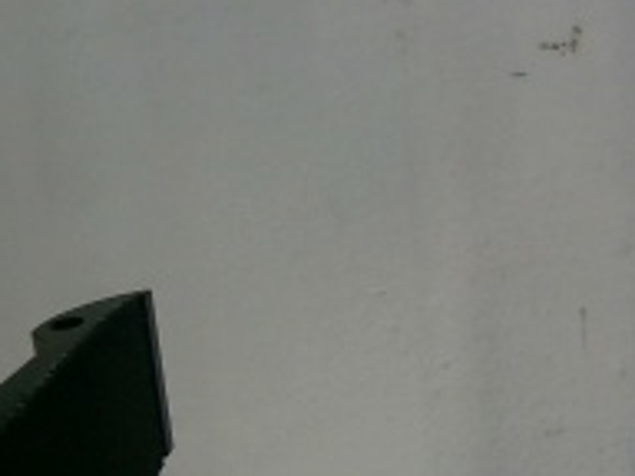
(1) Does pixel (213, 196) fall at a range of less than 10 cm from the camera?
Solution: No.
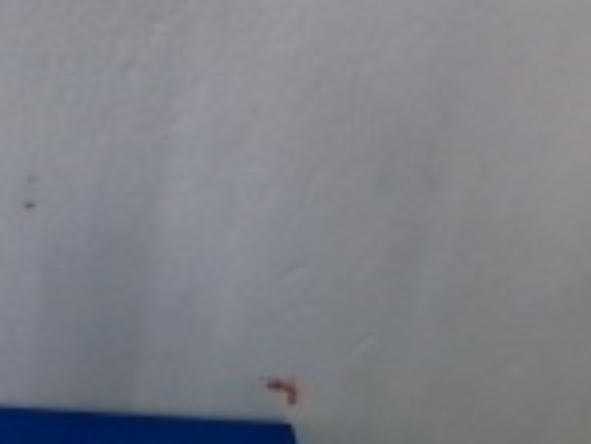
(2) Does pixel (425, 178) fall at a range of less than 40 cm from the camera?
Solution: Yes.
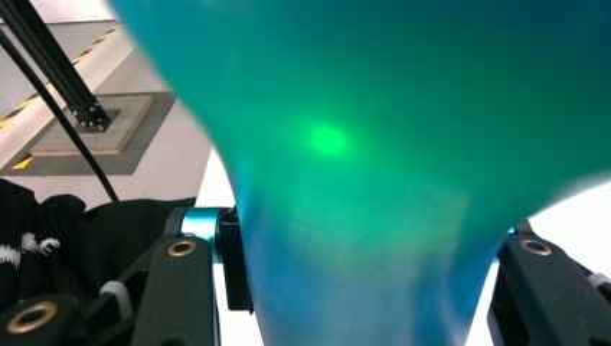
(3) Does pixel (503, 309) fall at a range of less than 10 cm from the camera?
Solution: Yes.
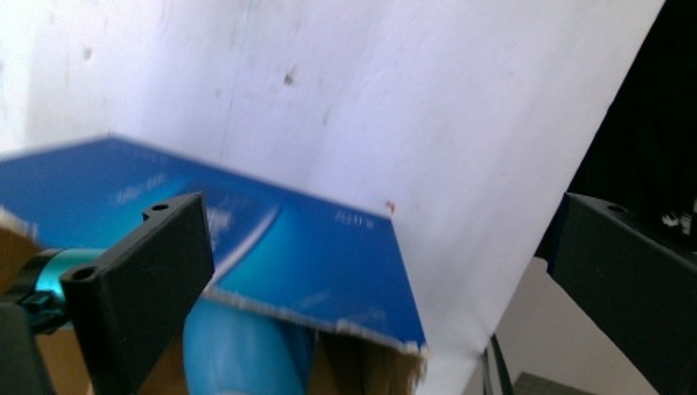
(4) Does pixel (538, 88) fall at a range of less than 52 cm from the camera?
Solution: Yes.
